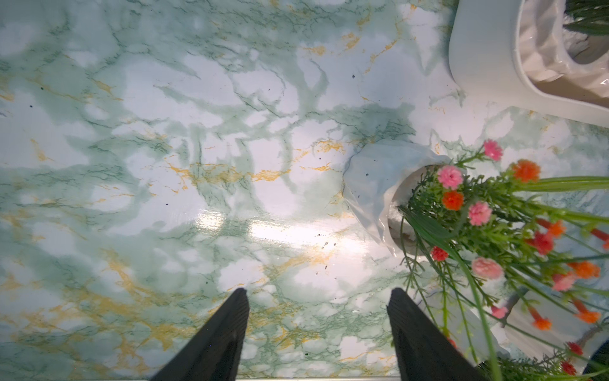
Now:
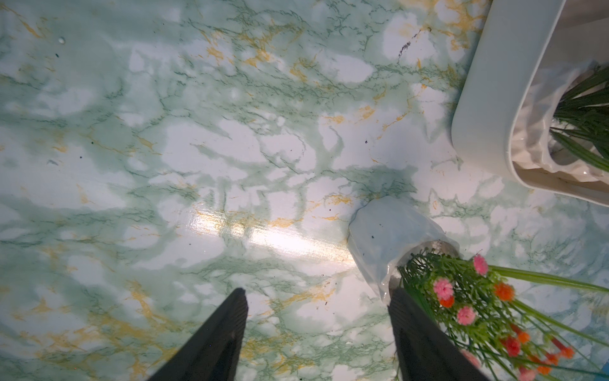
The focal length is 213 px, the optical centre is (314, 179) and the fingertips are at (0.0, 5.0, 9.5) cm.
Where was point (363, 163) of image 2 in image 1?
[353, 102]
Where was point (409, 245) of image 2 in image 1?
[408, 170]
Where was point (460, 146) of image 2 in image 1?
[460, 73]
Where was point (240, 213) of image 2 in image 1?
[220, 166]
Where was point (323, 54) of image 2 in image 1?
out of view
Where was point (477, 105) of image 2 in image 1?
[475, 13]
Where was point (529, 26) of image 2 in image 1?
out of view
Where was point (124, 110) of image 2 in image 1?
[74, 48]
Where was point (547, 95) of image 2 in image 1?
out of view
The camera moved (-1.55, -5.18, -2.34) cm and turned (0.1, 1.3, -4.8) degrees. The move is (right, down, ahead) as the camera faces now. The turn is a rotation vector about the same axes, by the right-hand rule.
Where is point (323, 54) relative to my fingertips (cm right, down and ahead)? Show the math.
In image 1: out of view, so can't triangulate
Depth ≈ 19.9 cm
Right of the camera ≈ 0.8 cm
Down from the camera ≈ -10.9 cm
From the fingertips = (right, down, depth) − fingertips = (0.8, -10.9, 19.9) − (0.0, 5.0, 9.5) = (0.8, -15.9, 10.4) cm
Between the fingers? no
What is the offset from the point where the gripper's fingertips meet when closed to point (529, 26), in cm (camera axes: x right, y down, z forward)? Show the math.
In image 1: out of view, so can't triangulate
Depth ≈ 16.9 cm
Right of the camera ≈ 17.1 cm
Down from the camera ≈ -11.4 cm
From the fingertips = (right, down, depth) − fingertips = (17.1, -11.4, 16.9) − (0.0, 5.0, 9.5) = (17.1, -16.4, 7.4) cm
Between the fingers? no
